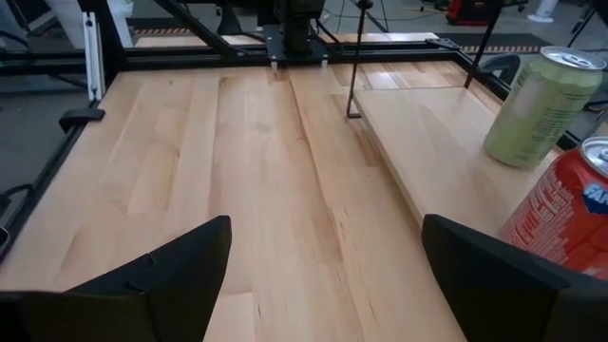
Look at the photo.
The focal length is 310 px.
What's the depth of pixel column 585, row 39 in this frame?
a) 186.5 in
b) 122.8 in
b) 122.8 in
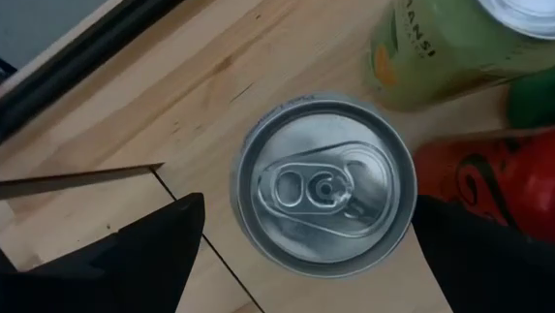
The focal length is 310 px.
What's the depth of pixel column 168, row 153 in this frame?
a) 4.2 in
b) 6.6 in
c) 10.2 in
c) 10.2 in
